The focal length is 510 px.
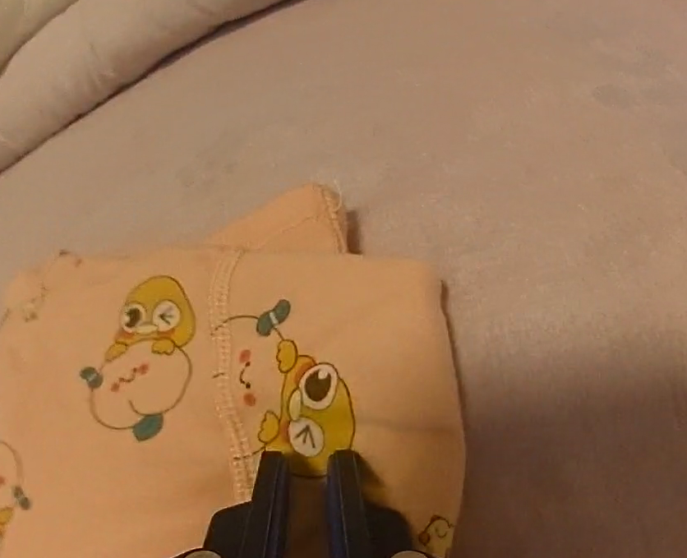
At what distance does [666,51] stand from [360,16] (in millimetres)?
166

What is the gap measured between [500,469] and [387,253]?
0.255 ft

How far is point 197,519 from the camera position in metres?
0.116

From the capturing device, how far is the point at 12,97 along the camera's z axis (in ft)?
1.130

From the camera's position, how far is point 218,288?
0.150 meters

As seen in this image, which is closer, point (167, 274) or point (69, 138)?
point (167, 274)

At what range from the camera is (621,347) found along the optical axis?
0.119 metres

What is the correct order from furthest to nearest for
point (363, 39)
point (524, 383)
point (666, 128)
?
point (363, 39), point (666, 128), point (524, 383)

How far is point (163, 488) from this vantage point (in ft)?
0.403

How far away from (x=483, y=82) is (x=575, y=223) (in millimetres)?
84

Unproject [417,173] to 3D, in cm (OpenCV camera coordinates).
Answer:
(2.7, -3.8, 18.0)

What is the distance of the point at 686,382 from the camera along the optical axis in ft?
0.350

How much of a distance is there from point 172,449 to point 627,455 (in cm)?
11.8

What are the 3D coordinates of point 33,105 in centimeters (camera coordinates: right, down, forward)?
(-24.7, -14.9, 34.3)

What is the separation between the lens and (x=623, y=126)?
159mm

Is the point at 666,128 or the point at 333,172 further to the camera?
the point at 333,172

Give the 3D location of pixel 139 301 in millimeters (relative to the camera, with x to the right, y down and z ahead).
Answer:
(-67, 6, 159)

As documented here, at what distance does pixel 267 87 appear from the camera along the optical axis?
0.843 ft

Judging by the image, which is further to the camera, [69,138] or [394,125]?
[69,138]

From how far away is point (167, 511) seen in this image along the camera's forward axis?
0.119m

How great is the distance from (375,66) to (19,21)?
0.330 meters

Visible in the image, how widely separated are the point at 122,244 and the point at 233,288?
113 mm

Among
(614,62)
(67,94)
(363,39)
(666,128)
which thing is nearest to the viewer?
(666,128)
